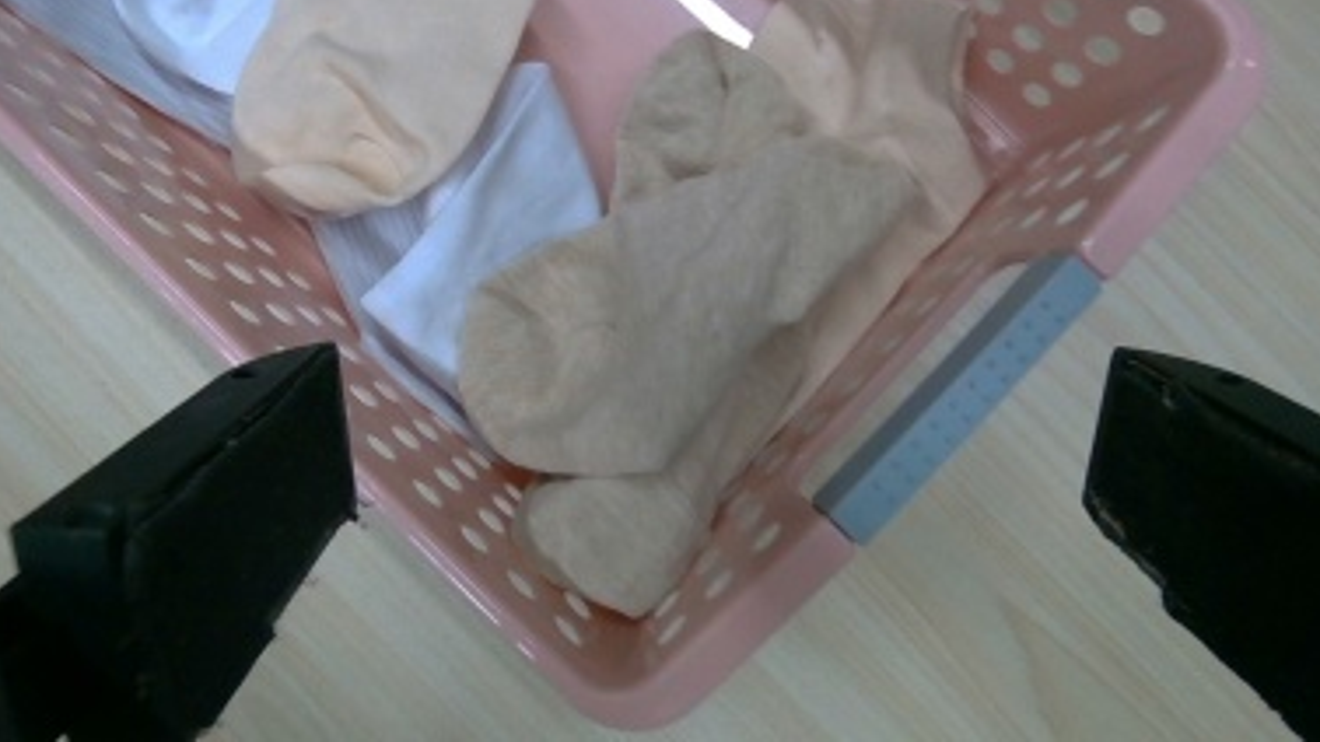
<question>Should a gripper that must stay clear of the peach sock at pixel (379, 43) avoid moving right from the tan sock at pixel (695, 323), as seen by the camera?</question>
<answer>no</answer>
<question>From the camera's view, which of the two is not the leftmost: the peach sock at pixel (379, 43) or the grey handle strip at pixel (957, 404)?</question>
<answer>the grey handle strip</answer>
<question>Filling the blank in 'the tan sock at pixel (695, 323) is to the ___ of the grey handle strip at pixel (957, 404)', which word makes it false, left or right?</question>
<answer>right</answer>
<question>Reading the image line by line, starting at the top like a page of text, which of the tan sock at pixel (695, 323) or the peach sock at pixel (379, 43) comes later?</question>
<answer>the tan sock</answer>
